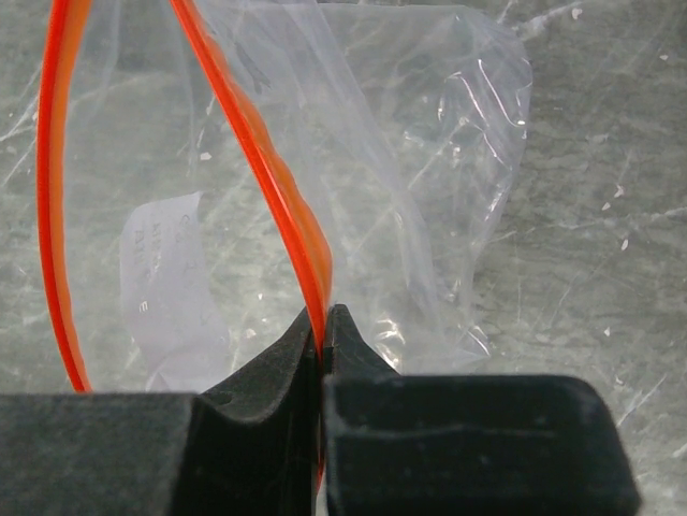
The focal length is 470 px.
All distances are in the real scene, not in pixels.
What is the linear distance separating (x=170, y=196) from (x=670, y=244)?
0.384 m

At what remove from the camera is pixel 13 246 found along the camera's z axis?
1.187 ft

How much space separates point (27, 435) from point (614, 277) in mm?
386

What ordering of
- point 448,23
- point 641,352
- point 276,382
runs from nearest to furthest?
point 276,382 → point 641,352 → point 448,23

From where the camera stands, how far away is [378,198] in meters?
0.358

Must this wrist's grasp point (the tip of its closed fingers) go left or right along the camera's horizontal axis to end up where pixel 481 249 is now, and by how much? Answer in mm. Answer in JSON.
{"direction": "right", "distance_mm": 110}

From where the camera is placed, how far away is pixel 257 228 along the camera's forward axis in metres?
0.358

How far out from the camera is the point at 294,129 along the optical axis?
365 mm

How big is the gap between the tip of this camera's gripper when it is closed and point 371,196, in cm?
22.0

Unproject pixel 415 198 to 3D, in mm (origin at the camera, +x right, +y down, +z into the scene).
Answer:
(55, -46, 357)

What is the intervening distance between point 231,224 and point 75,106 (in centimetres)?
16.1

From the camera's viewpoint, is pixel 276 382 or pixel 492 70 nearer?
pixel 276 382

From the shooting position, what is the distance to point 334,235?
13.97 inches

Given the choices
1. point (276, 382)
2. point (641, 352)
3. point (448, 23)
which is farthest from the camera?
point (448, 23)

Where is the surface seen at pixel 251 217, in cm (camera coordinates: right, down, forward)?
(-7.1, -3.1, 35.9)

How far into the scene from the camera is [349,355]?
10.0 centimetres

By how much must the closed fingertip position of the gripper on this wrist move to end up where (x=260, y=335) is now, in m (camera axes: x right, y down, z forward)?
(-0.057, 0.040, 0.201)

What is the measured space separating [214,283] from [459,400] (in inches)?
13.33

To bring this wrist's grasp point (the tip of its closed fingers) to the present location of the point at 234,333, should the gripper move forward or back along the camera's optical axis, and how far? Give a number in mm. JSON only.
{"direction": "forward", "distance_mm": 202}

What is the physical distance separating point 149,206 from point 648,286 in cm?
38.5

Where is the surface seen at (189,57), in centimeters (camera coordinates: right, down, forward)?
(-12.4, -16.1, 37.2)

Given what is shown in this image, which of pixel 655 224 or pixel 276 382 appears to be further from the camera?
pixel 655 224

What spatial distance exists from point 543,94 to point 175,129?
0.291 m

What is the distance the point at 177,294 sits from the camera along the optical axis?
35.5 cm

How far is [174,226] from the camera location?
1.181 feet

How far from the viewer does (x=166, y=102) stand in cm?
36.9
